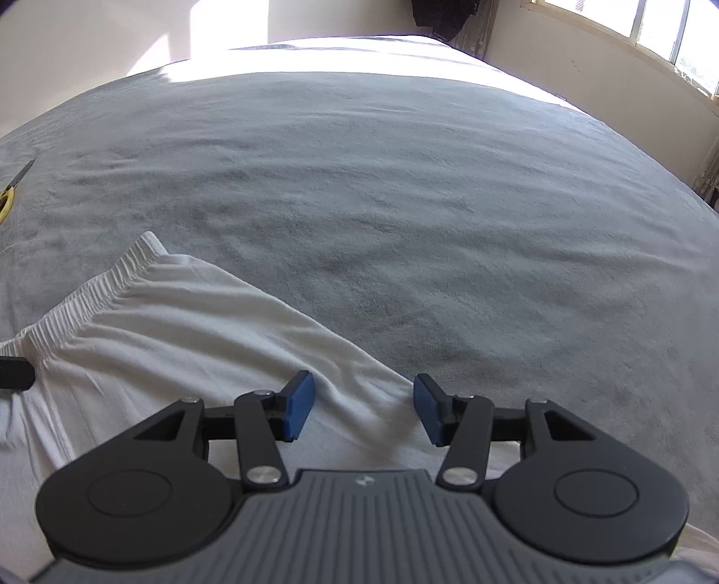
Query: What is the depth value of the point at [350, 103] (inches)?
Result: Around 16.9 inches.
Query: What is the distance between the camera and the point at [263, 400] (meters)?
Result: That's 0.100 meters.
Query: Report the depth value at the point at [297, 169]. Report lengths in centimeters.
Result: 28.5 centimeters.
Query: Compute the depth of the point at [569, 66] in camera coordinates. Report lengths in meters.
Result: About 1.387 meters.
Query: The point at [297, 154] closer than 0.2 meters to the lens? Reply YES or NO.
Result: NO
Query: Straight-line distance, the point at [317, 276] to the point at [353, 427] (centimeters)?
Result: ~9.7 centimeters
